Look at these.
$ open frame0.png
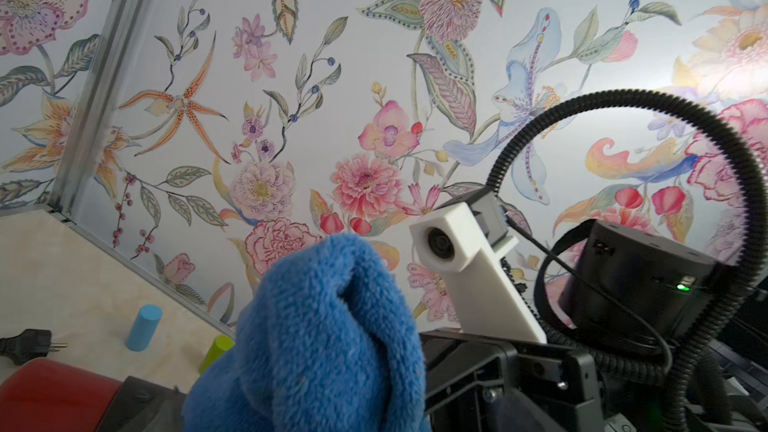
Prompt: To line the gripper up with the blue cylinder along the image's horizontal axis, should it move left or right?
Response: left

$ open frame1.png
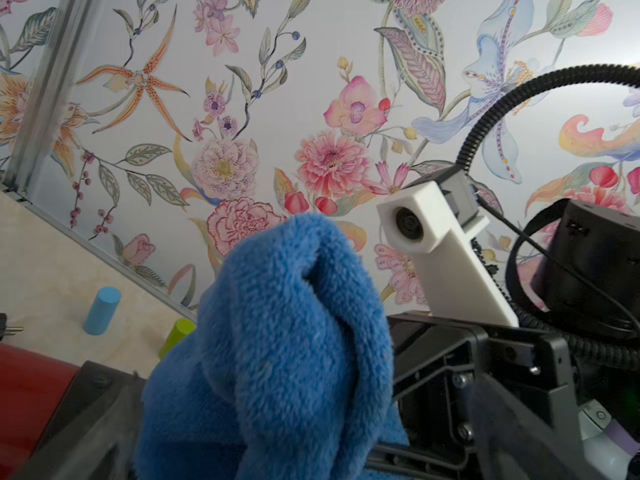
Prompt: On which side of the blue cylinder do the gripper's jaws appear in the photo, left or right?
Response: right

